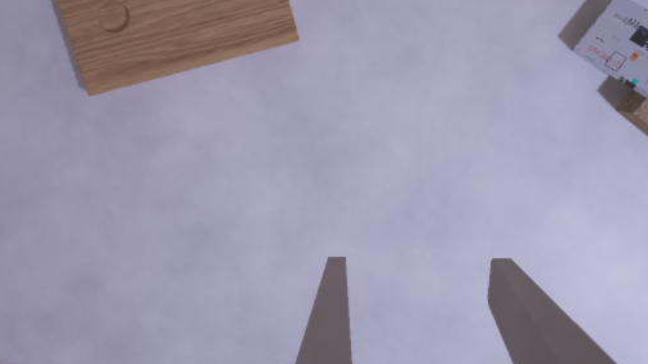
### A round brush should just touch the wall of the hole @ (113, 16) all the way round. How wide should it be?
2.2 cm.

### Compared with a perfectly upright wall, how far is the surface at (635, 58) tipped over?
65°.

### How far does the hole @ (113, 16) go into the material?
0.4 cm.

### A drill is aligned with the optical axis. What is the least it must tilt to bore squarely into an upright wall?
77°.

